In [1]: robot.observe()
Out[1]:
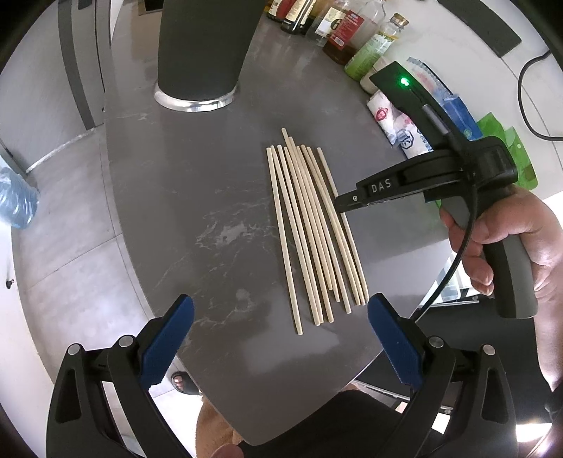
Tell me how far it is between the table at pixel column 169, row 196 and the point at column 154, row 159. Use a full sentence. In the real scene, the table at pixel column 169, row 196 and the point at column 154, row 159 are separated by 1.9 inches, point to point.
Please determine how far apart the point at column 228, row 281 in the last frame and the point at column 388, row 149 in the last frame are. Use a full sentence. From the point at column 228, row 281 in the last frame to the point at column 388, row 149 in the last frame it is 13.4 inches.
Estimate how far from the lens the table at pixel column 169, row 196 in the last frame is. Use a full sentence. From where the picture was taken, the table at pixel column 169, row 196 in the last frame is about 7.1 inches away.
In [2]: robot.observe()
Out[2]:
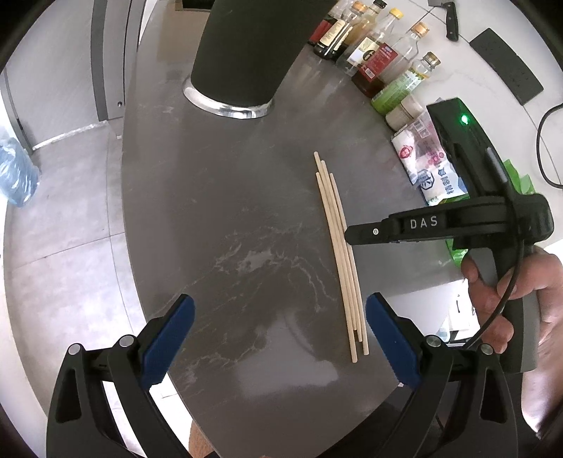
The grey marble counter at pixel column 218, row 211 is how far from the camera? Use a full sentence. The camera sees the grey marble counter at pixel column 218, row 211 at a depth of 6.6 inches.
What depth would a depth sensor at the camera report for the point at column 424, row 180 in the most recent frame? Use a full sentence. The estimated depth of the point at column 424, row 180 in the most recent frame from the camera is 13.3 inches.
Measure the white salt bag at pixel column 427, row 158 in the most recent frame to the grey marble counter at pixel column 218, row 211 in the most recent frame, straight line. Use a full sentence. A string stretched from the white salt bag at pixel column 427, row 158 in the most recent frame to the grey marble counter at pixel column 218, row 211 in the most recent frame would measure 14.5 inches.
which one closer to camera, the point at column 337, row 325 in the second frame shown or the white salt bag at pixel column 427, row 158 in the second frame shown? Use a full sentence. From the camera's viewpoint, the closer of the point at column 337, row 325 in the second frame shown and the white salt bag at pixel column 427, row 158 in the second frame shown is the point at column 337, row 325 in the second frame shown.
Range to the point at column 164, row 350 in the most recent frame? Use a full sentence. The point at column 164, row 350 in the most recent frame lies at roughly 2.8 inches from the camera.
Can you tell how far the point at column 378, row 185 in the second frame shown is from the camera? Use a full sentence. The estimated depth of the point at column 378, row 185 in the second frame shown from the camera is 11.2 inches.
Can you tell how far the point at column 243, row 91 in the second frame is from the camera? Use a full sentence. The point at column 243, row 91 in the second frame appears at a camera distance of 7.3 inches.
